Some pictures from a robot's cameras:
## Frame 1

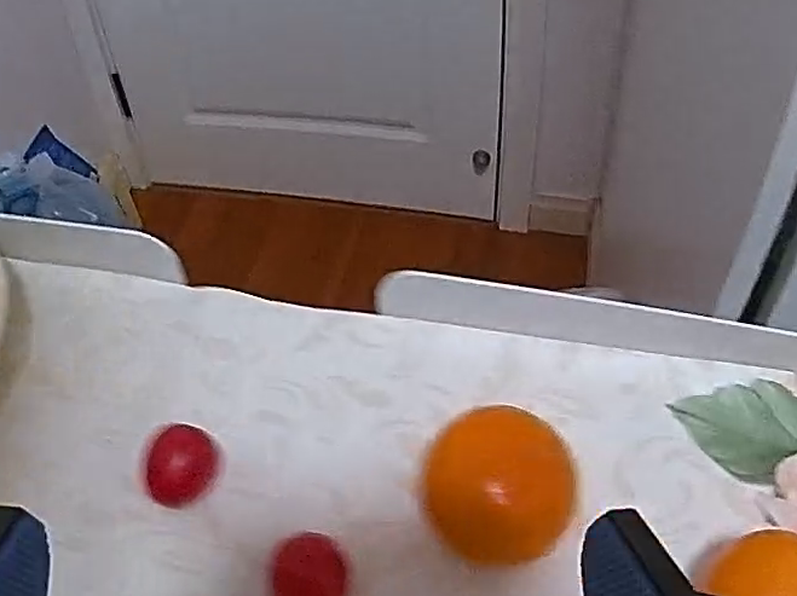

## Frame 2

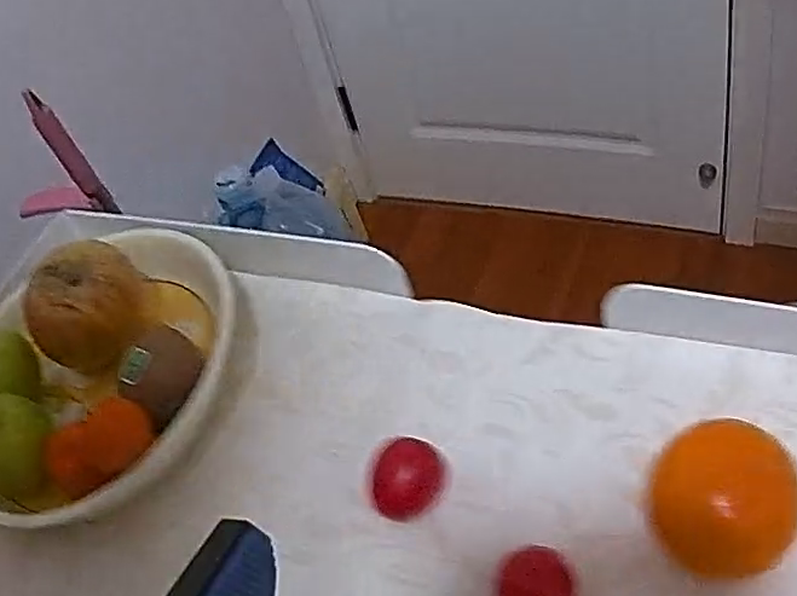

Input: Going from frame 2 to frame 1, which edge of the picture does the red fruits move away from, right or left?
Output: right
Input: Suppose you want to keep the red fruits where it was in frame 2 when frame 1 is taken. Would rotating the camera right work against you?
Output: yes
